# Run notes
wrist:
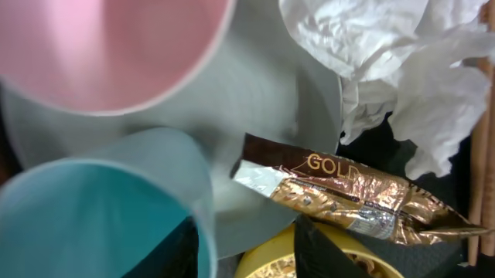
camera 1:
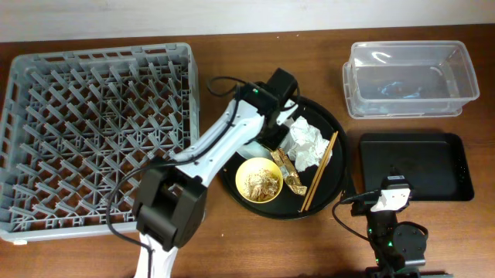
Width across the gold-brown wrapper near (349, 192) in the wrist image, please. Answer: roughly 4.0 cm
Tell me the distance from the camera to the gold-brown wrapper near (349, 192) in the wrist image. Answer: roughly 13.9 cm
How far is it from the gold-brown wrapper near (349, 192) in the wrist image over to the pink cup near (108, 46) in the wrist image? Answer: roughly 16.0 cm
